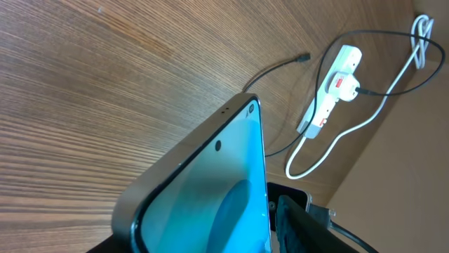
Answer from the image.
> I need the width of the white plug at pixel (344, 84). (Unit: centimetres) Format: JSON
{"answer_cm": 4.7}
